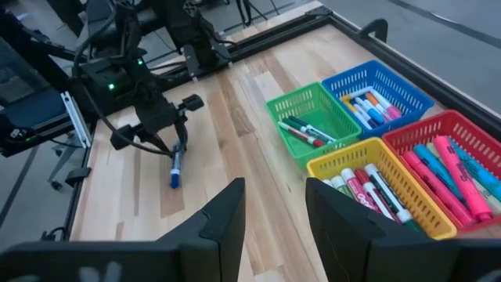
In which horizontal direction in the image should the gripper be moved to line up with the yellow basket at (369,151)? Answer in JSON.
=> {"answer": "right"}
The pink marker at (462,177) doesn't move. Which way, right or left, does the red marker at (305,137) need to travel in the image to reach it? Answer in JSON.
=> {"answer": "right"}
